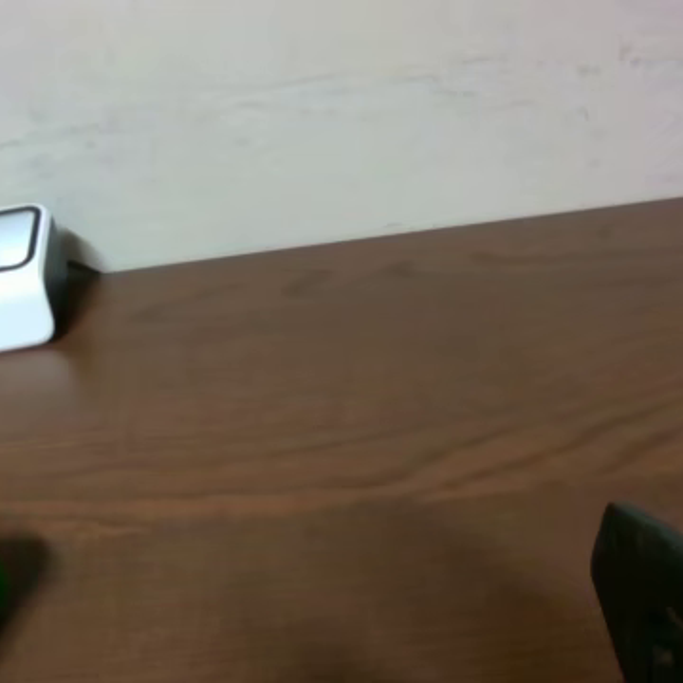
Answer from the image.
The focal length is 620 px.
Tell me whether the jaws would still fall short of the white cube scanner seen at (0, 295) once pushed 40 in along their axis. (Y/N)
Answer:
N.
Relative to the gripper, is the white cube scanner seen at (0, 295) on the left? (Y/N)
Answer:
Y.
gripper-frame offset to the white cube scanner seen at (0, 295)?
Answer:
Left 8.6 in / down 3.8 in / forward 14.9 in.
